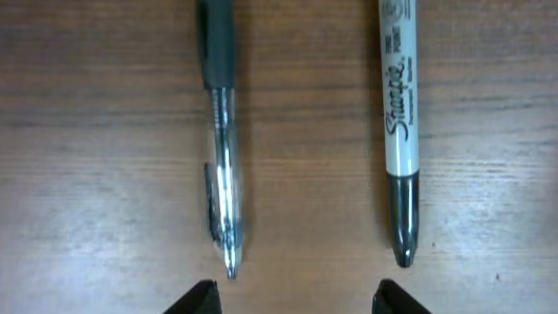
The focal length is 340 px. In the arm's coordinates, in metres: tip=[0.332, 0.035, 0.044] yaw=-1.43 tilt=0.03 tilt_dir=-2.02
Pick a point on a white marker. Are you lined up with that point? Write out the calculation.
White marker: at (401, 225)
Where the gripper would land: (297, 195)
Error right in the image ≈ 0.043 m
Error up in the image ≈ -0.009 m
Image right, in the arm's axes = (cos(yaw), sin(yaw)) = (cos(-1.43), sin(-1.43)) = (0.140, -0.990)
Image up, in the arm's axes = (-sin(yaw), cos(yaw)) = (0.990, 0.140)
Move = error right × image right + error up × image up = 0.043 × (0.140, -0.990) + (-0.009) × (0.990, 0.140) = (-0.003, -0.044) m
Goal = tip + move = (0.332, 0.035) + (-0.003, -0.044) = (0.329, -0.009) m
Distance to move = √((-0.003)² + (-0.044)²) = 0.044 m
Lined up (within 0.02 m)? 0.044 ≥ 0.02, so no
